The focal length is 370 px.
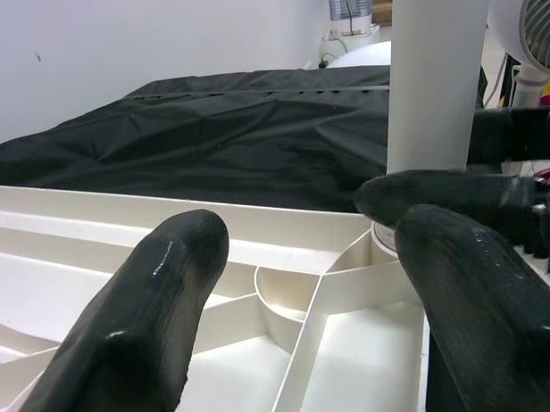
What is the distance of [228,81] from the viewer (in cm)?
54.9

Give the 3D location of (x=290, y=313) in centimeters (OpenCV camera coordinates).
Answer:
(0.8, 5.5, 18.5)

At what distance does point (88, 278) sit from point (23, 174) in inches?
7.07

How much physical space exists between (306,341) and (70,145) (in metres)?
0.34

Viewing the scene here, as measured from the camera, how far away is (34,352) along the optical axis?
0.19m

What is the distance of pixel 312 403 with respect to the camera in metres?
0.14

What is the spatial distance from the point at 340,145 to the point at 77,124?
0.30 metres

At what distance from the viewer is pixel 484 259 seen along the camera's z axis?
0.07 metres

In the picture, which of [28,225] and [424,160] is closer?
[424,160]

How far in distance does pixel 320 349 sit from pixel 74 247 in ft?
0.59

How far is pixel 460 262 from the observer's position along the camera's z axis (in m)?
0.07

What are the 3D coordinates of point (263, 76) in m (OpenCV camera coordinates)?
(-0.017, -0.197, 0.551)

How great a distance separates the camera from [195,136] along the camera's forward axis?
14.13 inches

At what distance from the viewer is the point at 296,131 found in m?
0.34

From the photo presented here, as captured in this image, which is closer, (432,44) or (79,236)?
(432,44)

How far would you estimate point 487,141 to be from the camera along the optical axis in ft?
0.59

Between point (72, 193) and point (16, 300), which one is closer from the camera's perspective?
point (16, 300)

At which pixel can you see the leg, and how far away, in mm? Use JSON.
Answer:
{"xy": [438, 80], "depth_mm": 139}
